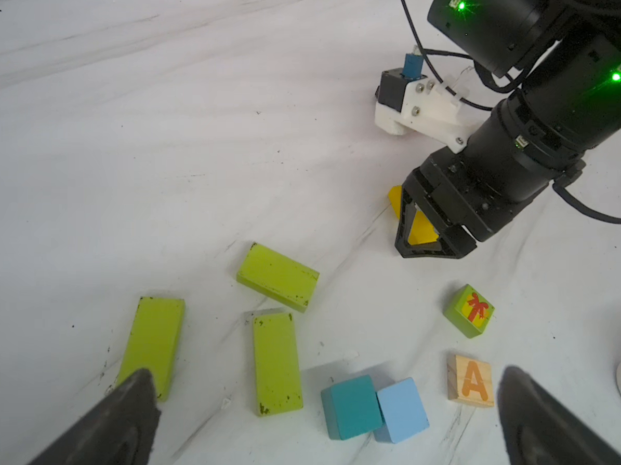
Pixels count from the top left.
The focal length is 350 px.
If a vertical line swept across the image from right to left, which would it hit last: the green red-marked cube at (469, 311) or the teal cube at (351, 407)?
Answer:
the teal cube
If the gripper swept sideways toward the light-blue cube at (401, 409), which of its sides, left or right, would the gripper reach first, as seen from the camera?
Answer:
left
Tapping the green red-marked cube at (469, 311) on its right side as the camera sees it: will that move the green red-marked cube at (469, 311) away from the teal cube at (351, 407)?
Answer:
no
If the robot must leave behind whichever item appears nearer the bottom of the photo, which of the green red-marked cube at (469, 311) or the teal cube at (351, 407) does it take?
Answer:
the green red-marked cube
